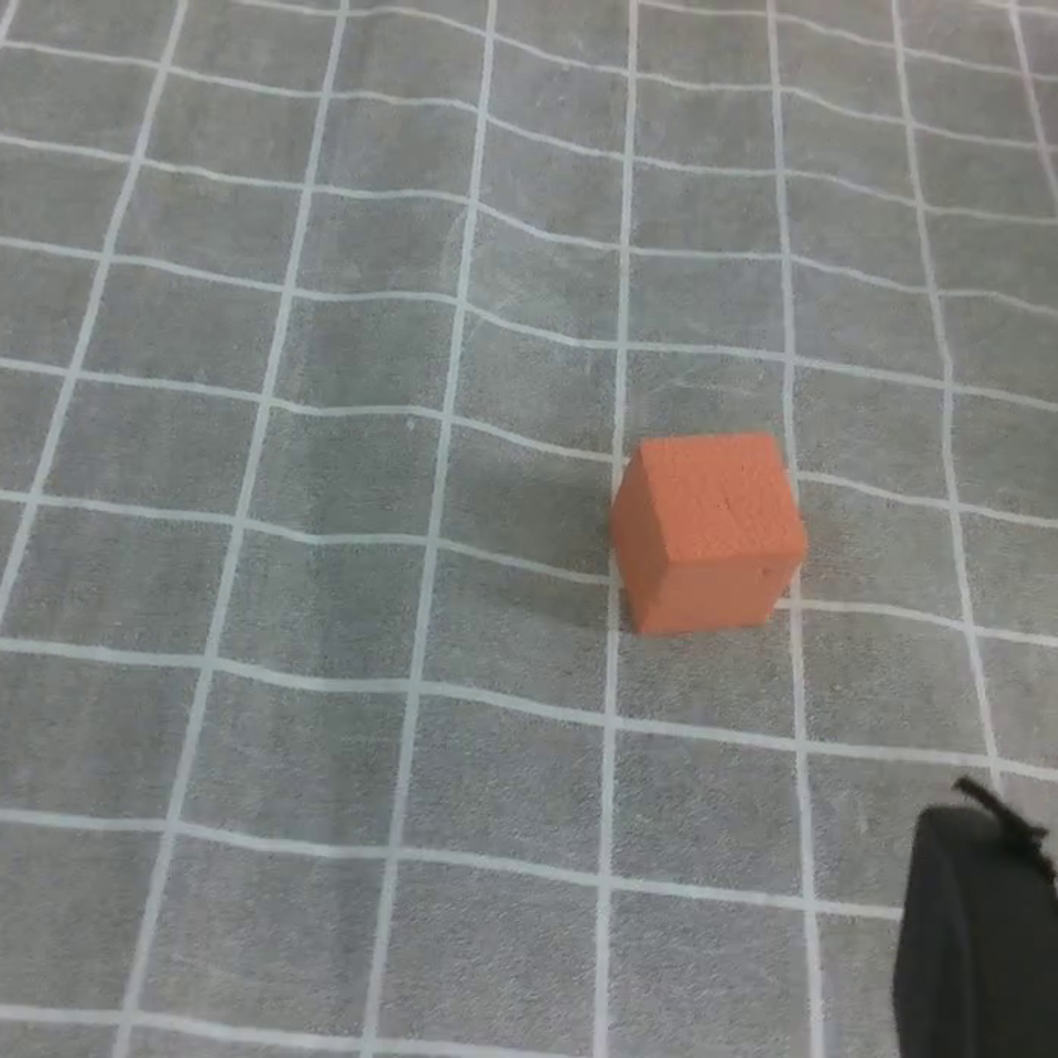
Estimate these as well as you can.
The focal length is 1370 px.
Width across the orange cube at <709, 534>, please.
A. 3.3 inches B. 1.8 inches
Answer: B
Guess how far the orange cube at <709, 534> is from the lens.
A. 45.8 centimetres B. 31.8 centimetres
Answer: B
